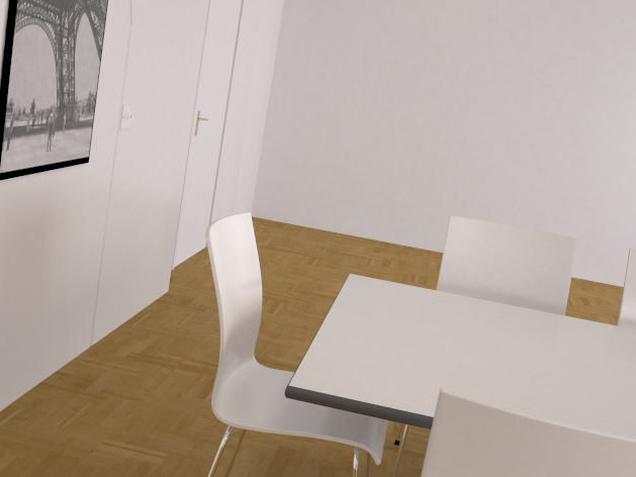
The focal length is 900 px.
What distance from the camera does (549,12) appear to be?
7.42 meters

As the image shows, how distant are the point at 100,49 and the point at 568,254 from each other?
195cm

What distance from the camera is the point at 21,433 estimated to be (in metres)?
3.08

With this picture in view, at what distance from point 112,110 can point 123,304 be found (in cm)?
109

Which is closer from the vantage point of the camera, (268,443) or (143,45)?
(268,443)

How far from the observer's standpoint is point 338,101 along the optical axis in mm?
7783

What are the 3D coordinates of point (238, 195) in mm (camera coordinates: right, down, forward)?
(-660, -354, 7357)

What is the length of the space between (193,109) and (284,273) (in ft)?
5.09

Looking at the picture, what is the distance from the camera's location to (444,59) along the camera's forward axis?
760cm

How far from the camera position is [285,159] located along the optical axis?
7933mm

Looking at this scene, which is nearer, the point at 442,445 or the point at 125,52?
the point at 442,445

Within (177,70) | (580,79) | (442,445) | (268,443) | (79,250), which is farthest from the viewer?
(580,79)

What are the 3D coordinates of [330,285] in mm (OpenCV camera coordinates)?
(78, 312, 5979)

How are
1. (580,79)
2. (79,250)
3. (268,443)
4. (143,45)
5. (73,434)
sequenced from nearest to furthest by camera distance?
(73,434), (268,443), (79,250), (143,45), (580,79)

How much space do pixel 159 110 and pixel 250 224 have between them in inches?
73.1

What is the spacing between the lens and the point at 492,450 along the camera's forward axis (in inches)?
56.9

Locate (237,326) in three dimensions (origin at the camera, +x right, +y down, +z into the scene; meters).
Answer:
(-0.23, 0.25, 2.55)

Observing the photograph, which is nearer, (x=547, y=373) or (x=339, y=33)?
(x=547, y=373)

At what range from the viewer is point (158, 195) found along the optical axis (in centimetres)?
462

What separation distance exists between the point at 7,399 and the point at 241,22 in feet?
12.1

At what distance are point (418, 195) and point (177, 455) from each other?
501 centimetres

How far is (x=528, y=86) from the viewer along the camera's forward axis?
7540mm

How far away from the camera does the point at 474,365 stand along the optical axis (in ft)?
7.53
